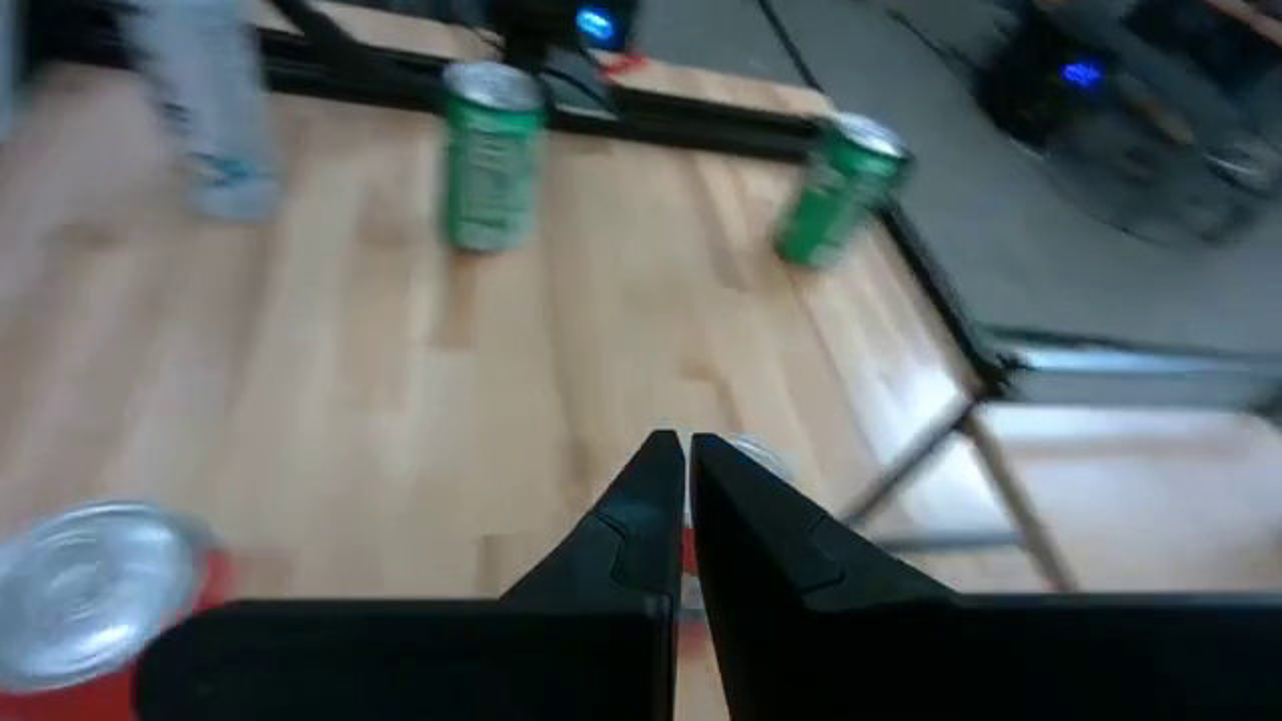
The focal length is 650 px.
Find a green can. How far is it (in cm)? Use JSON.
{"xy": [495, 121], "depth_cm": 40.4}
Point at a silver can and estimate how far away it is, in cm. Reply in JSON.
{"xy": [193, 47], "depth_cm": 35.5}
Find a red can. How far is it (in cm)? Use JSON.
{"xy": [117, 567], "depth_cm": 18.7}
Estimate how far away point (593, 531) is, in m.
0.071
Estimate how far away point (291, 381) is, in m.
0.377
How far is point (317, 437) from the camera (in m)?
0.358
